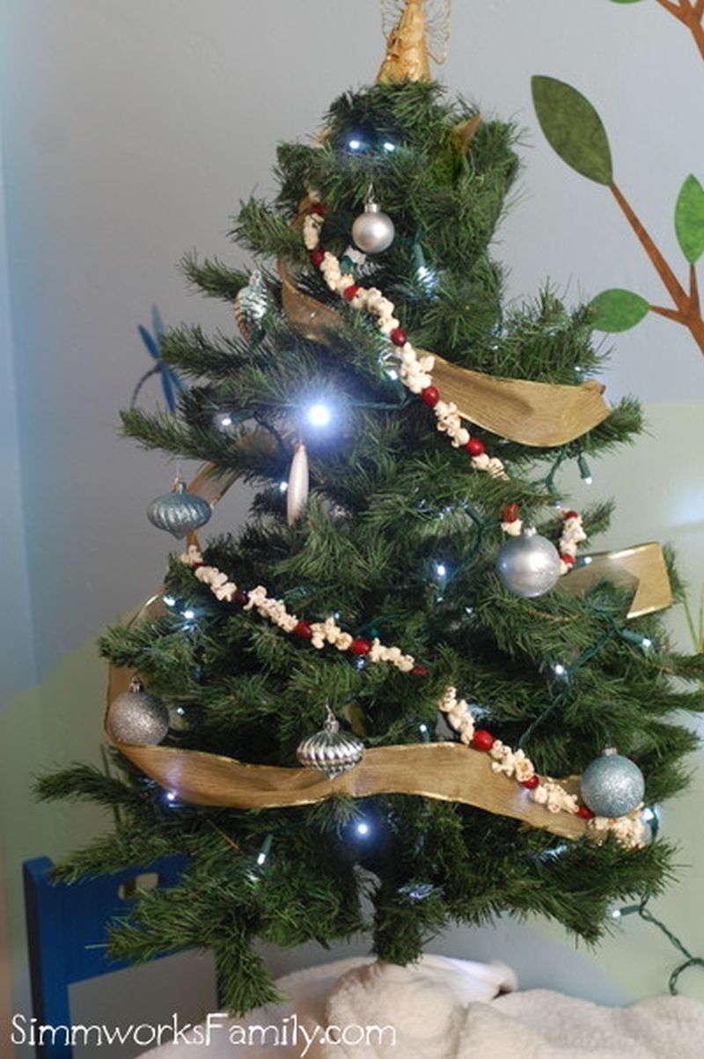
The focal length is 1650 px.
[INFO] front-most of the teal glitter ball ornament seen at (612, 785), the green leaf wall decal seen at (573, 128): teal glitter ball ornament
[INFO] width of the green leaf wall decal seen at (573, 128) (meters): 0.06
[INFO] the green leaf wall decal seen at (573, 128) longest visible dimension (meters): 0.14
[INFO] the teal glitter ball ornament seen at (612, 785) width, estimated (meters): 0.06
